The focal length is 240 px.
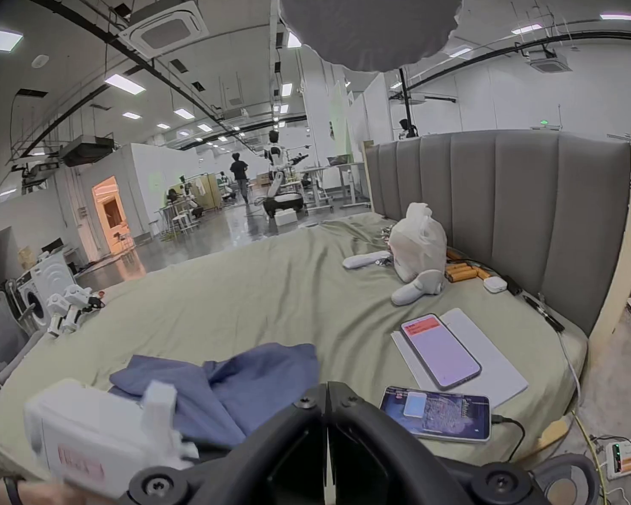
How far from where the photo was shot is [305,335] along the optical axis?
0.459 m

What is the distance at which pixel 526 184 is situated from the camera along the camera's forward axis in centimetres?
35.5

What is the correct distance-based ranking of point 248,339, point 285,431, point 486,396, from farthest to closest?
1. point 248,339
2. point 486,396
3. point 285,431

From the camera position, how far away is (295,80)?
588.4cm

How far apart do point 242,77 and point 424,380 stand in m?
8.603

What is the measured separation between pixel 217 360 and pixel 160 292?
59.9 centimetres

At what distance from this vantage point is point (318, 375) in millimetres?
356

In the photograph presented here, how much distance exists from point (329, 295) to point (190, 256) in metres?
3.460

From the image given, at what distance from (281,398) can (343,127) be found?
417.8 centimetres

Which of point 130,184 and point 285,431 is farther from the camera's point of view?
point 130,184

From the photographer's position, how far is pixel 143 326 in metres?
0.608

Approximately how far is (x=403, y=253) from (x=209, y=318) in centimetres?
51.5

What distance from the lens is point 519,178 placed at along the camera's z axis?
369mm

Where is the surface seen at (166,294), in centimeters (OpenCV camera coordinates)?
(-57.0, 14.5, 81.0)

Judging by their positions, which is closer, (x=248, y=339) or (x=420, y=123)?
(x=248, y=339)

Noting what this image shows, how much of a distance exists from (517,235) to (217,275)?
0.942 m

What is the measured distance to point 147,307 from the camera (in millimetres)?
740

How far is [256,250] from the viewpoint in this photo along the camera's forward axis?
106.6cm

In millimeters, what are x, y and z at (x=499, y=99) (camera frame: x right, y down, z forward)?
(5048, -4568, 4677)

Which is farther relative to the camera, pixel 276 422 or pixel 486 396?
pixel 486 396

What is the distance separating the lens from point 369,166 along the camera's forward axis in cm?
113.2

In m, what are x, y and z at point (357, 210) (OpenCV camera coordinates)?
(0.641, -0.670, 3.727)

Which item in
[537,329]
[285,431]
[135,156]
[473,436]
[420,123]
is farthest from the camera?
[420,123]
